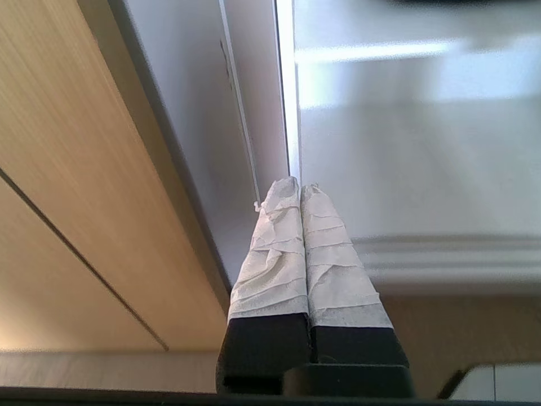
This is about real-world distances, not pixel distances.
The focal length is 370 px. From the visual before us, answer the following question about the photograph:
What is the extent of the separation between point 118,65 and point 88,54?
27 millimetres

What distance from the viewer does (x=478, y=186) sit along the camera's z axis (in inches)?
35.58

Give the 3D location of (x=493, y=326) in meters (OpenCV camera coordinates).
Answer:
(0.464, 0.257, 0.772)

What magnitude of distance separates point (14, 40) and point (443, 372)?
2.705ft

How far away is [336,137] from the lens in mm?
1037

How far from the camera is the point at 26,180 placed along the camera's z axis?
353mm

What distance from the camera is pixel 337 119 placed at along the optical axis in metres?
1.082

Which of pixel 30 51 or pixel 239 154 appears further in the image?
pixel 239 154

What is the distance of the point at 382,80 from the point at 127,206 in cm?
88.7

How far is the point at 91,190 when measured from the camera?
363mm

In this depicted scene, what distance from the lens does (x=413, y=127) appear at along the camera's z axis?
1039mm

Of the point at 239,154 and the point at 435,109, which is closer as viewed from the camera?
the point at 239,154

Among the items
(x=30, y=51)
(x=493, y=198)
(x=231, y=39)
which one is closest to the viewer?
(x=30, y=51)

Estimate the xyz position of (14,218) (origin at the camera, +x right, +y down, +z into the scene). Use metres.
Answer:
(-0.288, 0.017, 0.404)

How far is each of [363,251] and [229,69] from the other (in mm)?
536

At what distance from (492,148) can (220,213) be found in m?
0.777

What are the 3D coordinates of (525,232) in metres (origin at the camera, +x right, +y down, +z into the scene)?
(0.567, 0.065, 0.829)

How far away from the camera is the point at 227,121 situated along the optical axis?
0.452 m

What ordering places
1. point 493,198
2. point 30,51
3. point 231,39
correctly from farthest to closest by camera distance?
1. point 493,198
2. point 231,39
3. point 30,51

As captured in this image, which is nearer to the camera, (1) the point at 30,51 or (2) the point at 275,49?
(1) the point at 30,51

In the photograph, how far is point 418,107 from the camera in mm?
1087

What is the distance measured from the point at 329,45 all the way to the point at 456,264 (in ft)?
1.810

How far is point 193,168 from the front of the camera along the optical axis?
0.508 m
